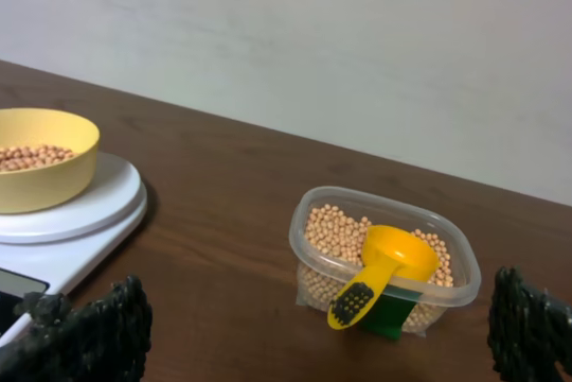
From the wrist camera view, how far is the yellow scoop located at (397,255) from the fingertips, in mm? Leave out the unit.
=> 208
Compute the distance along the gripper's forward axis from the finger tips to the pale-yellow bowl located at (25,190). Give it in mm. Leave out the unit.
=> 155
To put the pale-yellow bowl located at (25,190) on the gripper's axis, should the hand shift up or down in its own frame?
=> down
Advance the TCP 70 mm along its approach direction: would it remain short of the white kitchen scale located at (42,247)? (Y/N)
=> Y
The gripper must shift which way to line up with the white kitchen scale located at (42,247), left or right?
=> left
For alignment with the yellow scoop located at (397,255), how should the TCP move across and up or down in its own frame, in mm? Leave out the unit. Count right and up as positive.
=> 70, -99
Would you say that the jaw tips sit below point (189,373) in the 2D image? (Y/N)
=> N
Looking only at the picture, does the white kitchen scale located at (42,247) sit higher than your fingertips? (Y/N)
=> Y
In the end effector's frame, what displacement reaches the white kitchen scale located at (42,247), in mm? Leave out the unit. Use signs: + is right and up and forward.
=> -218, -85, 155
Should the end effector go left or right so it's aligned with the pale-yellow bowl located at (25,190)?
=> left
